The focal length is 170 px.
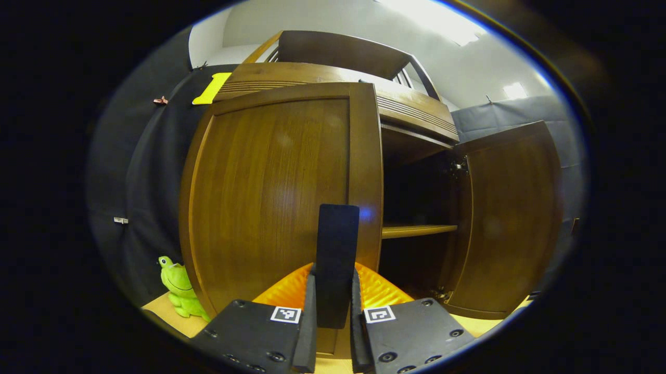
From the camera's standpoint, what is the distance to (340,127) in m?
0.169

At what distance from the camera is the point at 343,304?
10.0 centimetres

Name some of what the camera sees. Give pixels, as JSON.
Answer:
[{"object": "green frog toy", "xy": [179, 285]}]

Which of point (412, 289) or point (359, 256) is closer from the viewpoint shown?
point (359, 256)

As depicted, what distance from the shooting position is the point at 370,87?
0.169 m

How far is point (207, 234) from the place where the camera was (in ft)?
0.567

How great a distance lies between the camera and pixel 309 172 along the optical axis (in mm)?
166

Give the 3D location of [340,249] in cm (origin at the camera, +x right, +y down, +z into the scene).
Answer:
(0.8, 4.9, 11.1)

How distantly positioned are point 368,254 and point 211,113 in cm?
32.1

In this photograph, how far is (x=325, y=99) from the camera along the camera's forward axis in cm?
17.4

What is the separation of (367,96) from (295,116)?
9.0 centimetres

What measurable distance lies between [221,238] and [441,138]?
0.463m

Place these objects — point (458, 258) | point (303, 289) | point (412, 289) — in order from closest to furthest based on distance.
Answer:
point (303, 289)
point (458, 258)
point (412, 289)

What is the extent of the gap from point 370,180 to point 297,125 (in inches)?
4.20

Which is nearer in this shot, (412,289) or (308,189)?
(308,189)

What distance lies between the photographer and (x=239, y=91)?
0.716ft

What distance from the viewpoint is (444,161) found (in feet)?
1.192

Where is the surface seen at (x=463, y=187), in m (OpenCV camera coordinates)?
(0.318, -0.003, 0.303)
